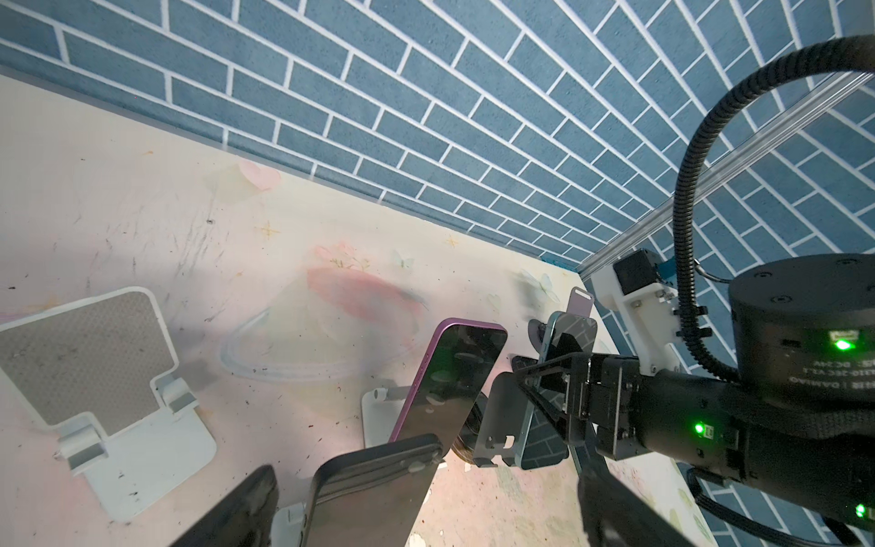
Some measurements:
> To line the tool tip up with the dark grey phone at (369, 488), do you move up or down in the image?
down
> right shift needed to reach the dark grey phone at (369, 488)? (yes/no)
no
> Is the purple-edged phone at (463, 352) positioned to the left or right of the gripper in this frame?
right
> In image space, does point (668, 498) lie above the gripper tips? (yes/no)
no
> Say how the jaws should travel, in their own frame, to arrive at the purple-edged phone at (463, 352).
right: 2.8 cm; down: 6.0 cm; forward: 13.4 cm
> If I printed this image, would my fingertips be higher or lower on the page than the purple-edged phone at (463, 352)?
lower
